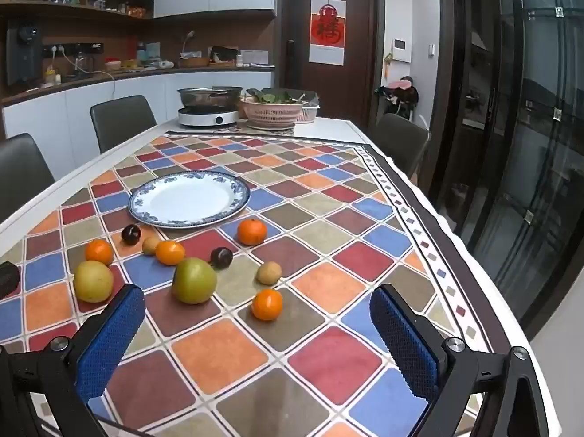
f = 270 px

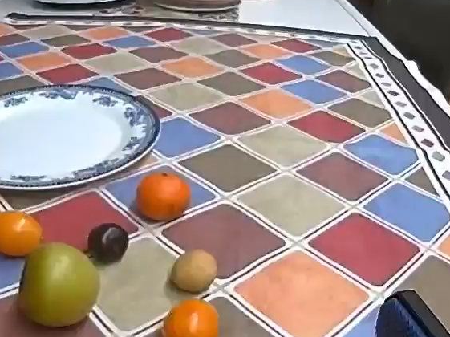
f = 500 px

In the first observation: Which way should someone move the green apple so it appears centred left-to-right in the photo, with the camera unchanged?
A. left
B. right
B
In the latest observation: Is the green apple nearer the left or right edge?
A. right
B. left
B
